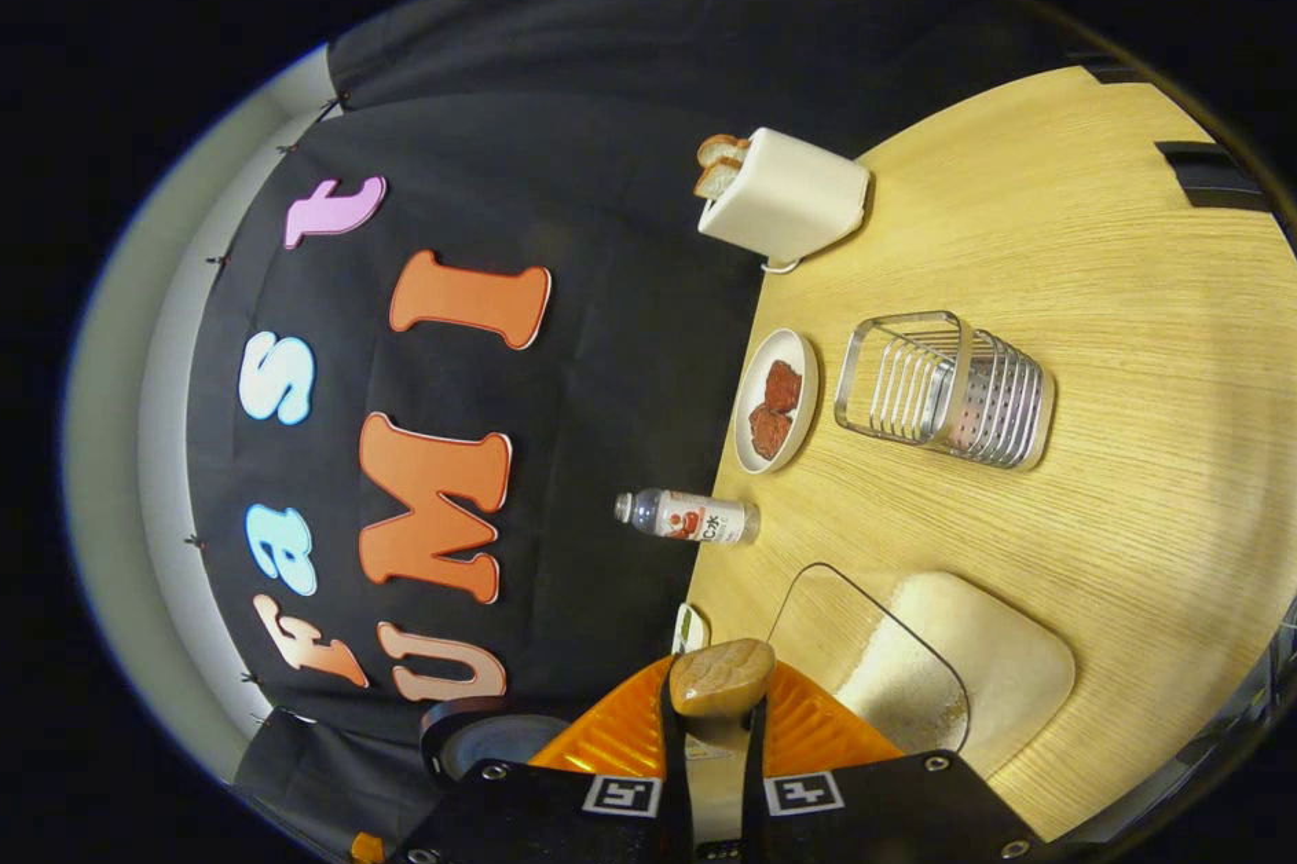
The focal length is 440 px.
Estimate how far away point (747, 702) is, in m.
0.103
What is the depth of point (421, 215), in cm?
58.5
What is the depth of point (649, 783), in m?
0.064
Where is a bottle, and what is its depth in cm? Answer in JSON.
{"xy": [665, 512], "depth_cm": 54.2}
